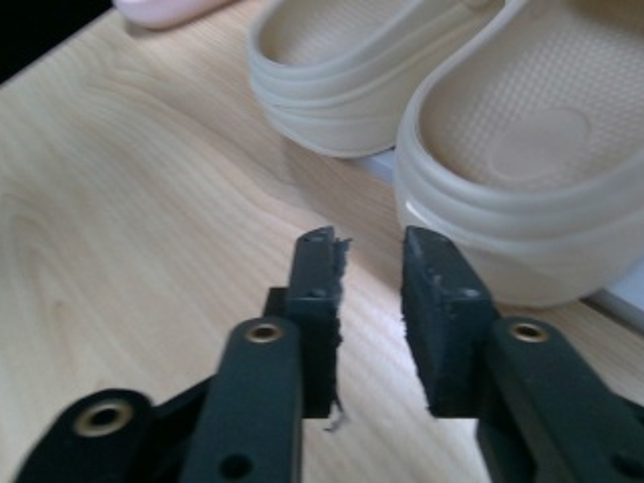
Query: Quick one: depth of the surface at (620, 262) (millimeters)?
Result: 132 millimeters
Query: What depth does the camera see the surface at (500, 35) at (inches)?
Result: 5.9 inches
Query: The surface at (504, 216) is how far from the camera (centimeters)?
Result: 11.6 centimeters
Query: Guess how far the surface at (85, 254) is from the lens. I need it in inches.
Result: 9.7 inches
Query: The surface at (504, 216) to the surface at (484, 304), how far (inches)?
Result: 2.0 inches
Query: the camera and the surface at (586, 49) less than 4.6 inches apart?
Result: No
